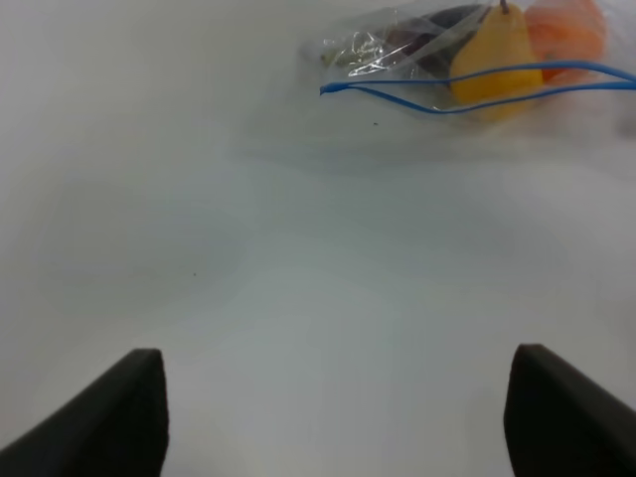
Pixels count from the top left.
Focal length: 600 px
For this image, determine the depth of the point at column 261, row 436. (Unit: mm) 316mm
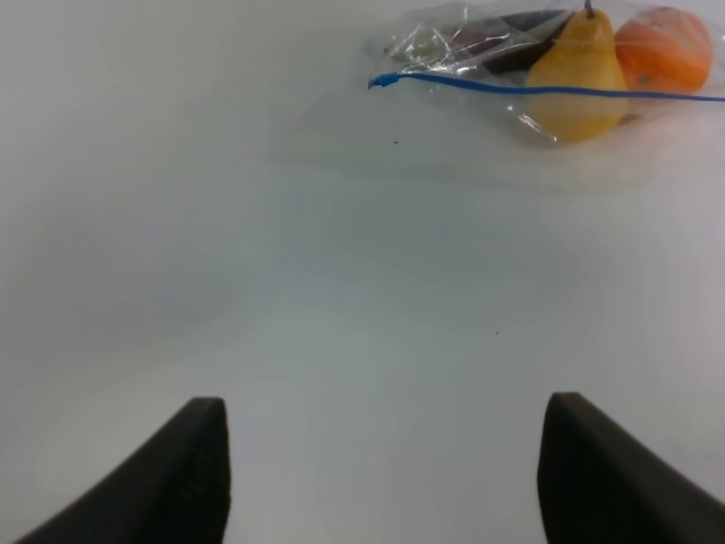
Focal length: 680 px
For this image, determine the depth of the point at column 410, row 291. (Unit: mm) 396mm
